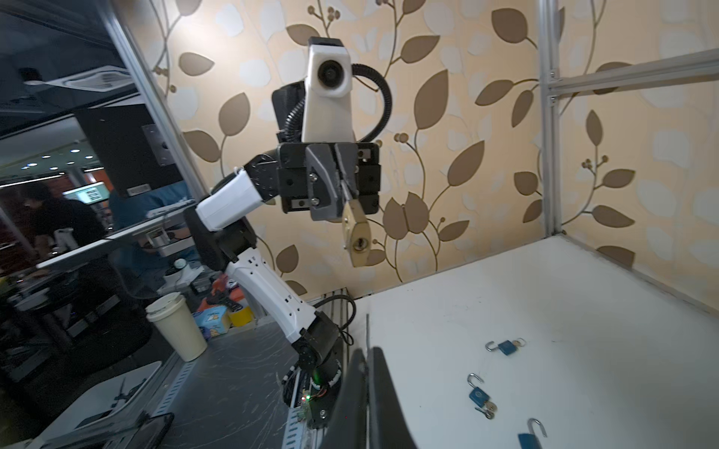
| depth of the spot at [211, 205] | 43.7 centimeters. |
| the spot at [224, 140] camera depth | 69.6 centimeters. |
| the spot at [619, 143] depth | 58.7 centimeters. |
| depth of the spot at [157, 271] | 128.0 centimeters. |
| camera-to-spot at [369, 392] distance | 7.2 centimeters. |
| the spot at [525, 341] distance from lens | 52.4 centimeters. |
